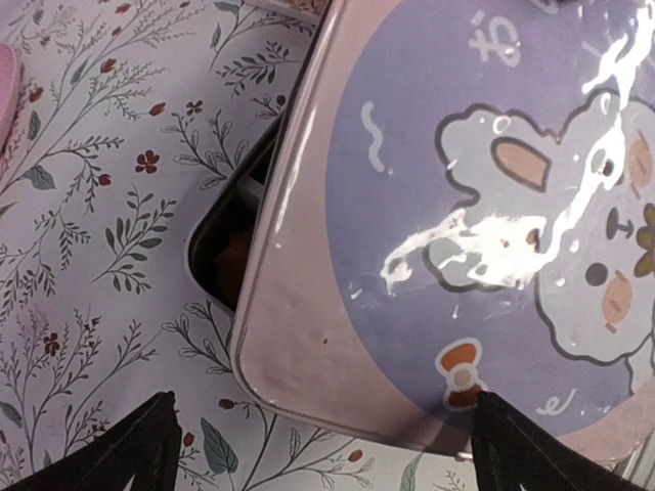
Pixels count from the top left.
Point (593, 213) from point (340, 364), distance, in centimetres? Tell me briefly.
Close to 8.7cm.
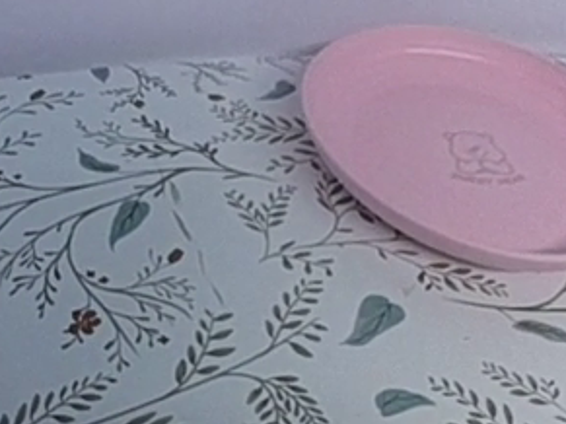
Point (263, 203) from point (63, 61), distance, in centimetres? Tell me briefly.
Close to 18.3cm.
